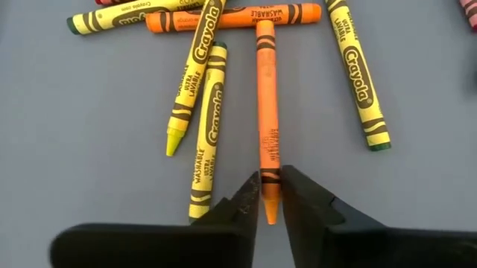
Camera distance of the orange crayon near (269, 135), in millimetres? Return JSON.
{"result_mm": 103}
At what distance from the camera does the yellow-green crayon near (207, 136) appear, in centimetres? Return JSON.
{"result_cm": 10.6}
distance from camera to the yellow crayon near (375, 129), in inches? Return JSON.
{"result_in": 4.0}
